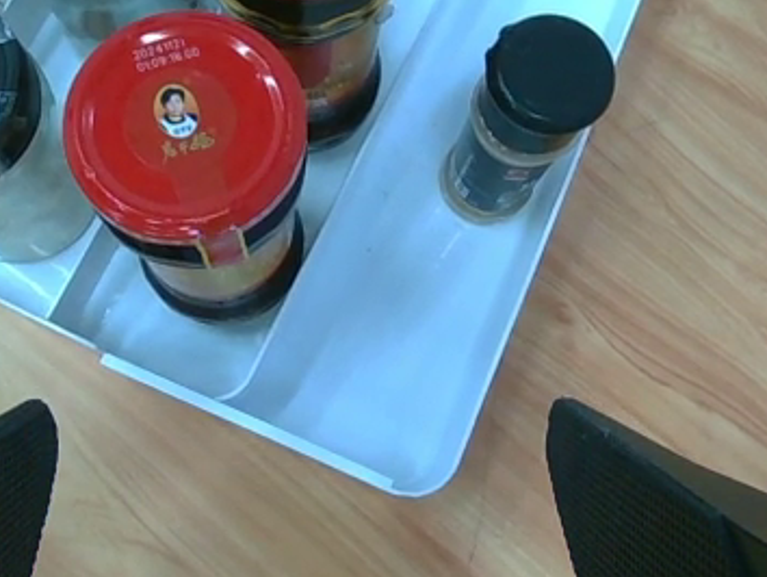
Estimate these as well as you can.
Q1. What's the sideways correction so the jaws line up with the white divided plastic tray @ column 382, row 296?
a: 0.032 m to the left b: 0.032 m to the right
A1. b

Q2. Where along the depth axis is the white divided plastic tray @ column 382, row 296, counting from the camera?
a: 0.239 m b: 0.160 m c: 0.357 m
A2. c

